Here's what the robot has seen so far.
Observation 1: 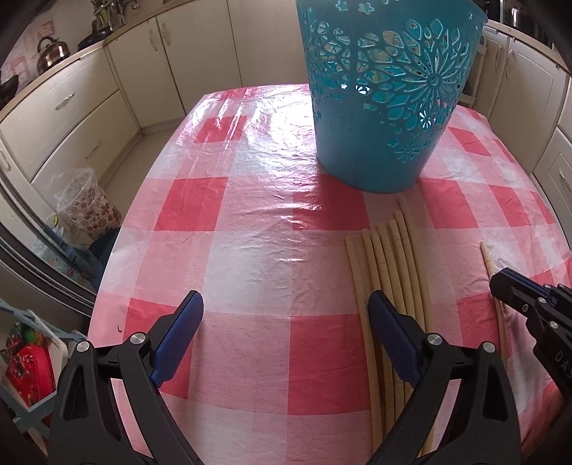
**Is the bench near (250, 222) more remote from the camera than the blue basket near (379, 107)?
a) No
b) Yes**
b)

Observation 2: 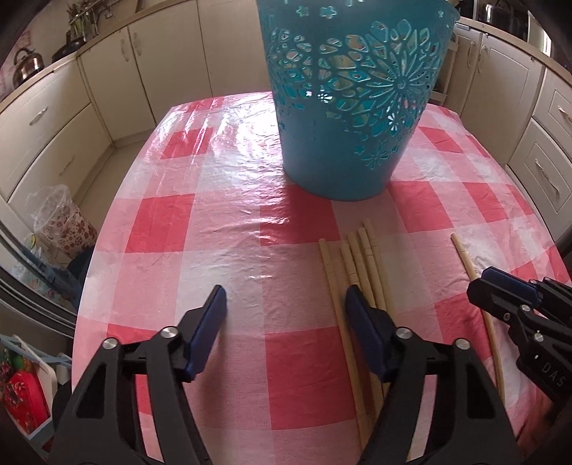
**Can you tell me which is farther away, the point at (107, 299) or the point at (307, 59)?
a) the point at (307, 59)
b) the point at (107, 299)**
b)

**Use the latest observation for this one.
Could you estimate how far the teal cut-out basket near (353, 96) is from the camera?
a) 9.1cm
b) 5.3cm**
a)

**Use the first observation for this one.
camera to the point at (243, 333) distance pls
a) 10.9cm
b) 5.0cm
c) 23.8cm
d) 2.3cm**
a)

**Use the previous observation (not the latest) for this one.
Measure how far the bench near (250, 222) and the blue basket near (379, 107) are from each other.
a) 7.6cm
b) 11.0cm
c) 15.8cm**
b)

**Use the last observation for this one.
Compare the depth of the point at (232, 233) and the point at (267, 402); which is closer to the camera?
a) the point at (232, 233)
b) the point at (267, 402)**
b)

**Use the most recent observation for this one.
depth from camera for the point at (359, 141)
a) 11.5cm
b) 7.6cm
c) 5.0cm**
a)

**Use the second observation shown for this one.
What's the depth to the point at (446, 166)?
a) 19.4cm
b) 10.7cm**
a)

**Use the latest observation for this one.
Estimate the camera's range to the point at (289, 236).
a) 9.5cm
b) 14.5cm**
b)

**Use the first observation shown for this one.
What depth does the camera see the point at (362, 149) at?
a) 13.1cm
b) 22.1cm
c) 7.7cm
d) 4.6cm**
a)

